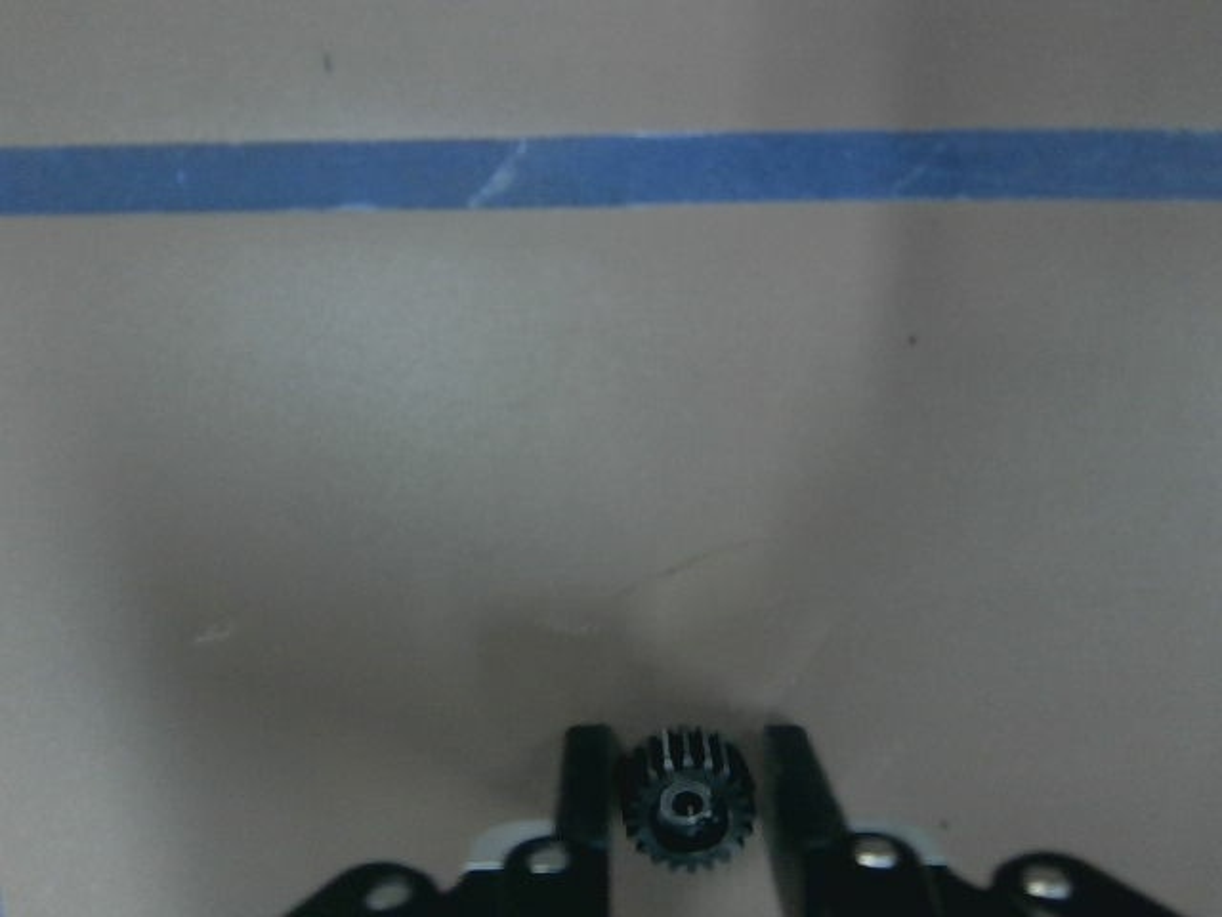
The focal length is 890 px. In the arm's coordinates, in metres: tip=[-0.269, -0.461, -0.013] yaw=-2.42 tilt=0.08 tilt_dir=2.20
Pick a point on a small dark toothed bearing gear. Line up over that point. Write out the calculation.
Small dark toothed bearing gear: pixel (684, 782)
Spot straight below the gripper: (684, 779)
Gap right in the image ≈ 0.000 m
Gap up in the image ≈ 0.007 m
Image right, in the arm's axes = (cos(yaw), sin(yaw)) = (cos(-2.42), sin(-2.42)) = (-0.751, -0.661)
Image up, in the arm's axes = (-sin(yaw), cos(yaw)) = (0.661, -0.751)
Move = gap right × image right + gap up × image up = 0.000 × (-0.751, -0.661) + 0.007 × (0.661, -0.751) = (0.005, -0.005) m
Target = tip + move = (-0.269, -0.461) + (0.005, -0.005) = (-0.264, -0.466) m
Distance to move = √(0.005² + (-0.005)²) = 0.007 m
Lined up before the move (within 0.02 m)? 0.007 < 0.02, so yes
